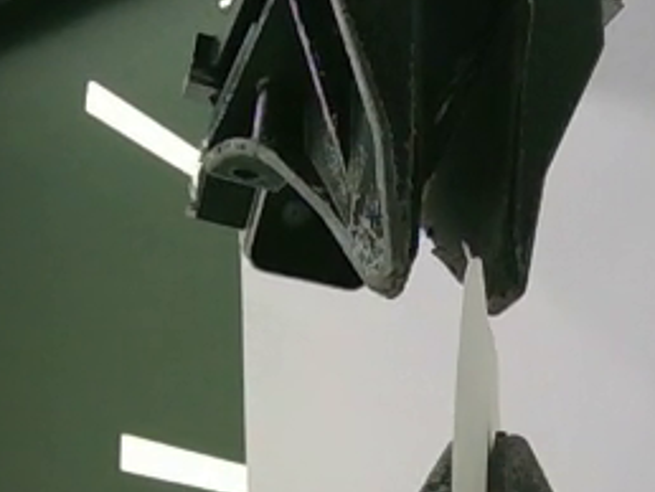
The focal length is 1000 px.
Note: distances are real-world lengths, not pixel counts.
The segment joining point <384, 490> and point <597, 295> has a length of 26.7 cm.
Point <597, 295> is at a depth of 85.5 cm.
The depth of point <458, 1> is 22.6 cm.
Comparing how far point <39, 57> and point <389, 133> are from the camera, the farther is point <39, 57>.
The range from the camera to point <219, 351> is 129.9 cm.
